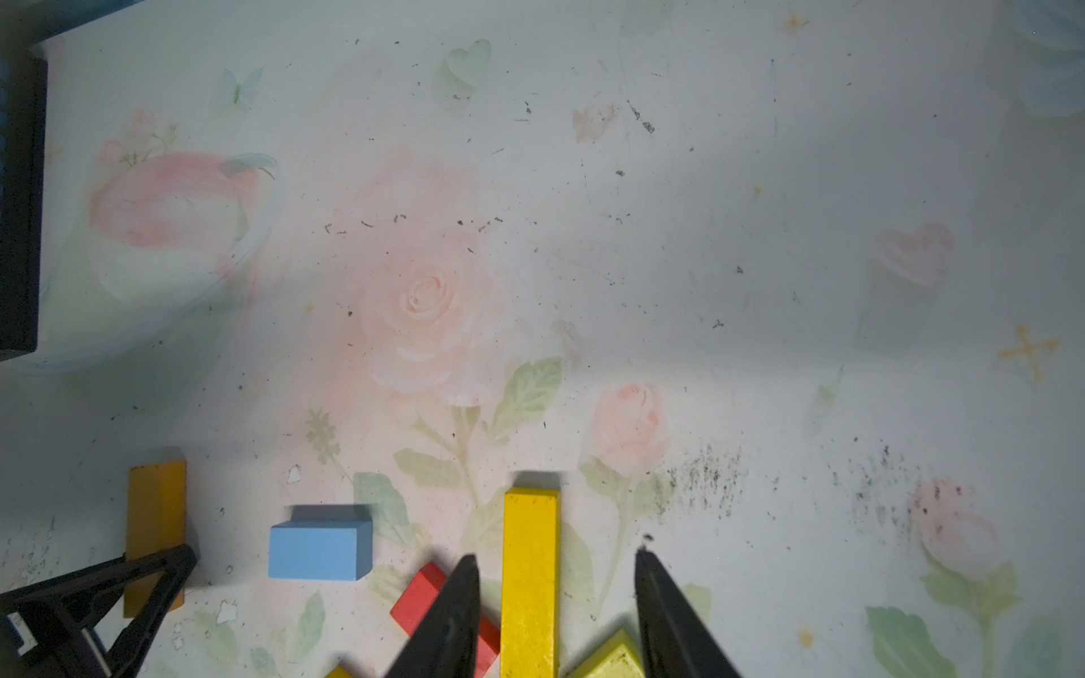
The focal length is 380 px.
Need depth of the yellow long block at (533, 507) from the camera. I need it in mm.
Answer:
209 mm.
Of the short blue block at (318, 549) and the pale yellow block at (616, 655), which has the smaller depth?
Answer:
That's the pale yellow block.
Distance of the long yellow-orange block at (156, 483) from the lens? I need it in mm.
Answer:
It's 255 mm away.
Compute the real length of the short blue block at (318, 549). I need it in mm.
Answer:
It measures roughly 64 mm.
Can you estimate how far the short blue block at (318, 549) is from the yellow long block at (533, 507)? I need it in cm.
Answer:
13 cm
